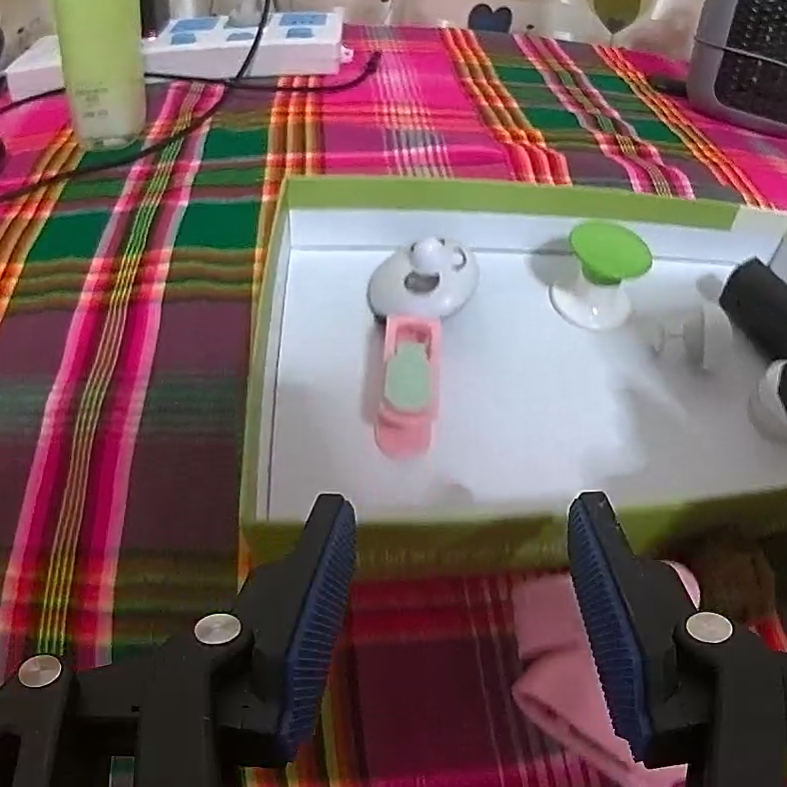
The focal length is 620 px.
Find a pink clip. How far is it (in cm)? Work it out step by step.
Pixel: (402, 433)
Opposite edges: (402, 457), (417, 318)
Span in the image = √((417 - 402)² + (457 - 318)²) = 140 px
True span ≈ 4.5 cm
Distance from the camera = focal length × true span / span in the image = 620 × 4.5 / 140 = 19.9 cm
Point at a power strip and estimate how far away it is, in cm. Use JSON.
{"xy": [301, 39], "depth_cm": 36.4}
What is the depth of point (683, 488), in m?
0.192
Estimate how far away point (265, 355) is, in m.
0.176
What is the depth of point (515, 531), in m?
0.143
